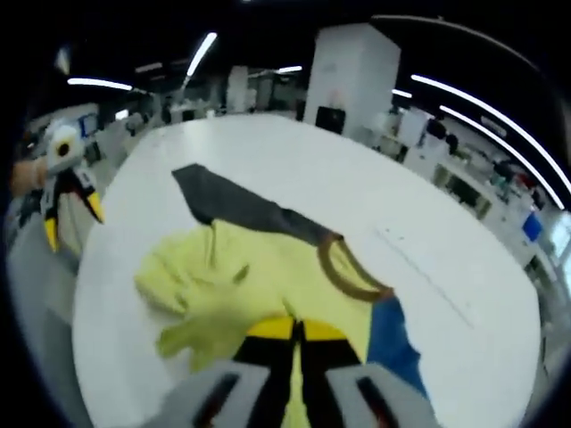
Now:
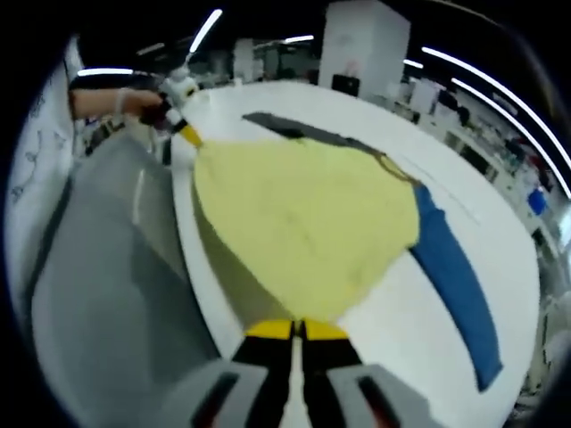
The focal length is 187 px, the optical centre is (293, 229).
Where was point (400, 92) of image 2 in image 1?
[386, 124]
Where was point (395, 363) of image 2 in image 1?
out of view
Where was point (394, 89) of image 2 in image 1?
[381, 121]
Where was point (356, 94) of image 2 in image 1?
[340, 128]
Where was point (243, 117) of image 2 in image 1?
[172, 173]
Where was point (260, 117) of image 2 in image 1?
[190, 175]
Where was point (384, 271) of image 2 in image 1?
out of view
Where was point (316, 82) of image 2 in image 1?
[302, 115]
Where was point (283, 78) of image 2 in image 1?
[274, 109]
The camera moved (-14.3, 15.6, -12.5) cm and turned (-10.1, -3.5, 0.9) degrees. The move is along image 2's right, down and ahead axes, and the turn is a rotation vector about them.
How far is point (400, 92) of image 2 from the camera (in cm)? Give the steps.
In image 1: (386, 124)
Lens distortion: too large to triangulate
Depth ≈ 171.5 cm
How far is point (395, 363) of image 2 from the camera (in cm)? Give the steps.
In image 1: out of view, so can't triangulate
Depth ≈ 14.2 cm
